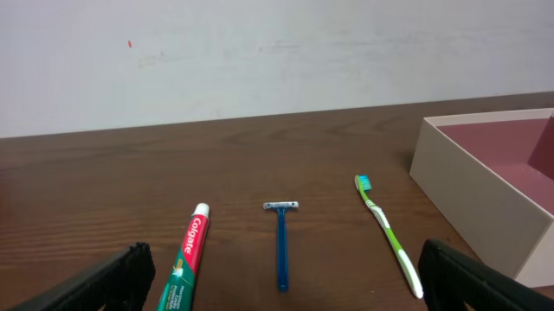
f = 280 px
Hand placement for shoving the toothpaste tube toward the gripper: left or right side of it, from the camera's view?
Left.
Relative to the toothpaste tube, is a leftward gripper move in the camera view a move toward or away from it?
Toward.
